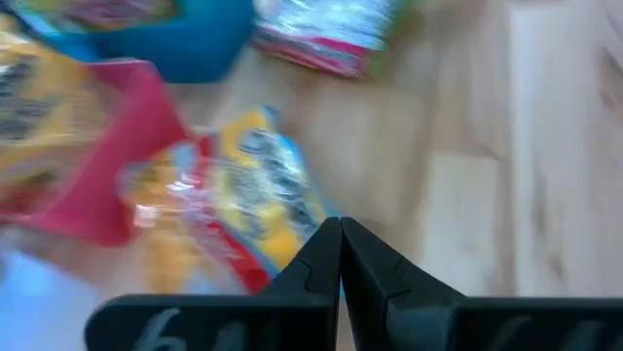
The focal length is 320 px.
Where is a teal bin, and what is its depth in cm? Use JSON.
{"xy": [191, 45], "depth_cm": 26.3}
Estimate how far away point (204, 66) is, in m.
0.283
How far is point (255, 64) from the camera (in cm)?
28.5
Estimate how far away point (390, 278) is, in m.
0.065
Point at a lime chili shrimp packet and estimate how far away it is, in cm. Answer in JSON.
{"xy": [221, 194], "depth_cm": 16.6}
